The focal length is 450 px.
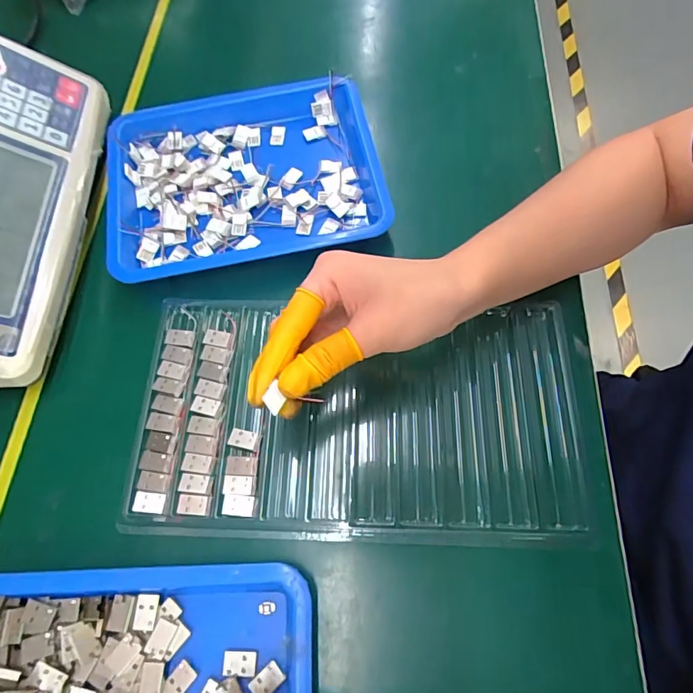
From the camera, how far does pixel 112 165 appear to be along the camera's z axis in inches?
14.77

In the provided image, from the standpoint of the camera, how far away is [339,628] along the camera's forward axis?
0.268 metres

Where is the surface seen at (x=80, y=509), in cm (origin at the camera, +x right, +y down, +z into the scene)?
(-17.3, 10.6, 29.5)

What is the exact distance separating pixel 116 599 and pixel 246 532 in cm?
7.8

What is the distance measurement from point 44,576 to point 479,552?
9.98 inches

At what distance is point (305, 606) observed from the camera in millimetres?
247

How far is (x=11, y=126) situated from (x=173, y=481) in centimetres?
29.7

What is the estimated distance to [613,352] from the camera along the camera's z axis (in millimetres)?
1102

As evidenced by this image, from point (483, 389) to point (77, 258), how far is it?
34.0 cm

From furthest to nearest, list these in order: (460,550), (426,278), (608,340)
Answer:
1. (608,340)
2. (460,550)
3. (426,278)

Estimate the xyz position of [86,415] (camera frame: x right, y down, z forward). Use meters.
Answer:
(-0.184, 0.049, 0.322)

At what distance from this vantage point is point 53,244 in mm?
333

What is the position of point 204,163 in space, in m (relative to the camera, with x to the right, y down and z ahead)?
(-0.122, -0.157, 0.389)

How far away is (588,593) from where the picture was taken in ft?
0.858

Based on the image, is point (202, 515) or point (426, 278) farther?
point (202, 515)

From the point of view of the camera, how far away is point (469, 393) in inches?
14.90

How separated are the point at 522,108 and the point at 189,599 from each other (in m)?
0.478

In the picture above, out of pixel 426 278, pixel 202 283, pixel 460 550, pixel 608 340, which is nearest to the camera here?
pixel 426 278

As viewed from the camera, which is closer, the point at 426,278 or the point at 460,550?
the point at 426,278

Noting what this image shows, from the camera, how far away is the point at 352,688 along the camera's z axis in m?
0.261

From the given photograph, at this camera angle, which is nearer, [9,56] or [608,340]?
[9,56]

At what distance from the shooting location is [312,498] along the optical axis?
11.37 inches

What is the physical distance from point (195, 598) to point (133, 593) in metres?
0.035
